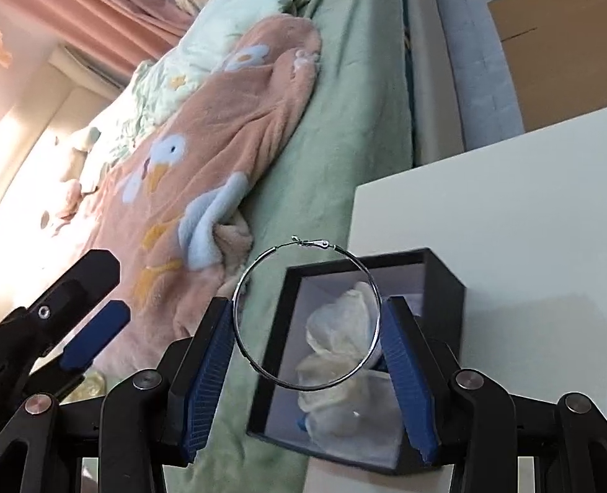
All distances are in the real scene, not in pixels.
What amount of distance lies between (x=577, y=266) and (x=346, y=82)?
0.37 m

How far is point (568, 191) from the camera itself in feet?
0.63

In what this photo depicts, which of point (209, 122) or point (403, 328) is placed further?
point (209, 122)

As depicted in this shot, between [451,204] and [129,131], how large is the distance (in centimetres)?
111.3

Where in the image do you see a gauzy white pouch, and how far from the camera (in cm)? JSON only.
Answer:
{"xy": [343, 330], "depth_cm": 22.0}

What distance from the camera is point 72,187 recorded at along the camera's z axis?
1217 mm

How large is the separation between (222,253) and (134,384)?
32.7cm

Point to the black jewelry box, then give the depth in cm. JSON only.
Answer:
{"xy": [429, 280], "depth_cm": 17.9}

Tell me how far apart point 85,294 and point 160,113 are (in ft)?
2.81

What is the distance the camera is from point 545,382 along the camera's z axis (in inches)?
6.38

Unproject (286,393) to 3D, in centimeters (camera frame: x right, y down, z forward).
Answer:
(-1.0, 9.2, 22.7)

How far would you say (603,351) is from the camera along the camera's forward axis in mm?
145

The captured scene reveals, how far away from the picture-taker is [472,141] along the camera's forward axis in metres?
0.80

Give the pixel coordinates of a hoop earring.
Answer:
(307, 315)

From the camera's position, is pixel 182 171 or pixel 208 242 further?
pixel 182 171

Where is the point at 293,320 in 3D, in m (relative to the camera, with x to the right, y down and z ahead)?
(-0.006, 0.048, 0.245)

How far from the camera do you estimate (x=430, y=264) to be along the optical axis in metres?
0.18

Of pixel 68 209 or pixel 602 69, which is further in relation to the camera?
pixel 68 209

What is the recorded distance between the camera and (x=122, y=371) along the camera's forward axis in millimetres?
409

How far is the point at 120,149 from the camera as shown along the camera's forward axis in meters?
1.09
